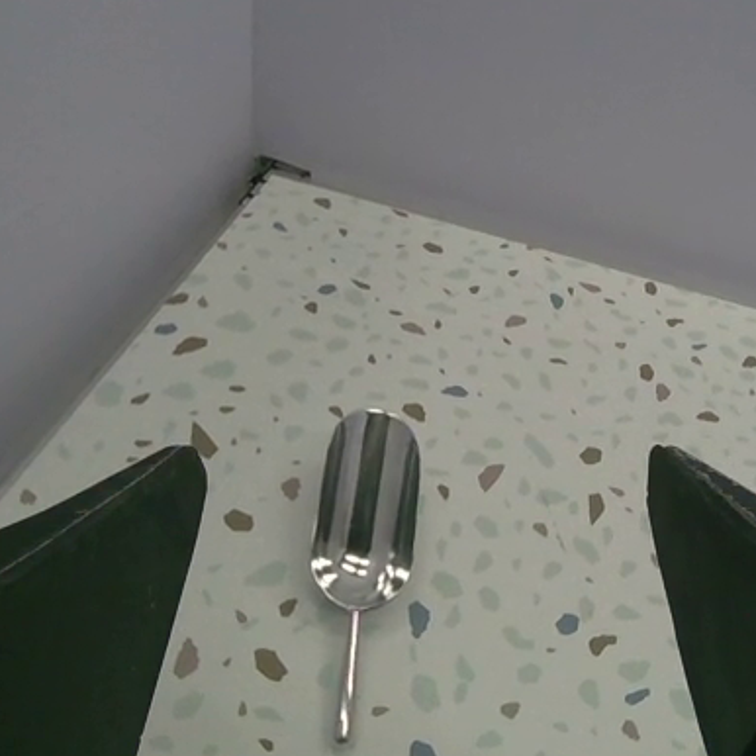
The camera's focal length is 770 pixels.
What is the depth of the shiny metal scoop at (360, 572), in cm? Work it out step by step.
Actual size ≈ 17.6 cm
Edges: (345, 741), (375, 410)
Size in pixels = √((375 - 345)² + (741 - 410)²) = 332 px
Depth = focal length · actual size / size in pixels = 770 · 17.6 / 332 = 40.8 cm
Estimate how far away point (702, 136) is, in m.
0.662
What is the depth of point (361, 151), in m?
0.747
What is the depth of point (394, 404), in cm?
55.4
